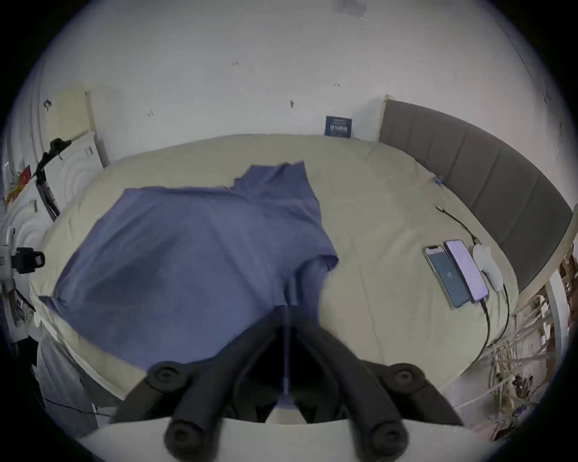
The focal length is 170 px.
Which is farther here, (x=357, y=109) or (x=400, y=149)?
(x=357, y=109)

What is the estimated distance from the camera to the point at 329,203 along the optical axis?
0.369 metres

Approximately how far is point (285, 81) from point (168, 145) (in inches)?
34.90

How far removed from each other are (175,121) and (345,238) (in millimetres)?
1247

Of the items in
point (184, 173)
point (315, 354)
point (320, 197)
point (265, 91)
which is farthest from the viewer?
point (265, 91)

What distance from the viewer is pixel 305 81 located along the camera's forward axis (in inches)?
29.58

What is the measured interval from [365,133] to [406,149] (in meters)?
0.412

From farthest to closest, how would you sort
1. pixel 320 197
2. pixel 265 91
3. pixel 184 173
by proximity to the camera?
pixel 265 91
pixel 184 173
pixel 320 197

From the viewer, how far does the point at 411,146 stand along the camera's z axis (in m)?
0.622

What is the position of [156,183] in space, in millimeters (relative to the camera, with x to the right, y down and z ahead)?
(-438, -157, 442)

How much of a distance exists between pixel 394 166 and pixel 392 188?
0.647 feet

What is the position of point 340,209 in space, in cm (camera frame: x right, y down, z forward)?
(11.0, -4.7, 35.6)

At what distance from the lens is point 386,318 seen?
0.197 m

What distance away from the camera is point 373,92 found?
771 mm

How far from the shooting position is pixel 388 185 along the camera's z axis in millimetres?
440

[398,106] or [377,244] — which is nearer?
[377,244]

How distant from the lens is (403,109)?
2.054 ft

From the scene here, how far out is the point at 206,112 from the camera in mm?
820

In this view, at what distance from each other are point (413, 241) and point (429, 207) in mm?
183

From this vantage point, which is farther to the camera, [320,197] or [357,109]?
[357,109]

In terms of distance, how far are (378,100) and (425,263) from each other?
3.666ft

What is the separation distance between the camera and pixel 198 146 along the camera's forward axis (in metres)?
0.754

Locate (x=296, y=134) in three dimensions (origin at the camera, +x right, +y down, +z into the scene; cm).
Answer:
(4.5, -57.6, 91.7)
